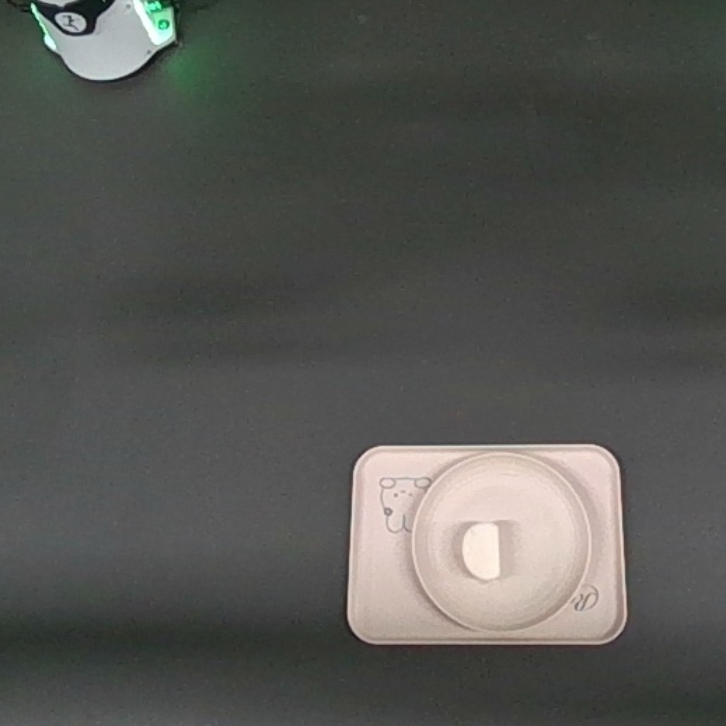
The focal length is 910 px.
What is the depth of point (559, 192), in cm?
117.8
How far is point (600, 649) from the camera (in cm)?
98.3
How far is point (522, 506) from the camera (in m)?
1.036
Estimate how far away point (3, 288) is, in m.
1.165
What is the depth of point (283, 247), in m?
1.167
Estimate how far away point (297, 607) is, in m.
1.013
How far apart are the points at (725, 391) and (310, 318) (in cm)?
50.8
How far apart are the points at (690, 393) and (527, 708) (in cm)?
39.8
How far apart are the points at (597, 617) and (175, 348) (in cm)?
59.2
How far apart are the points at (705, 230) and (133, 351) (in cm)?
72.6
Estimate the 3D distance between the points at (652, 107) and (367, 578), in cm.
70.5
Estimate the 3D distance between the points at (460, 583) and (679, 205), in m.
0.542
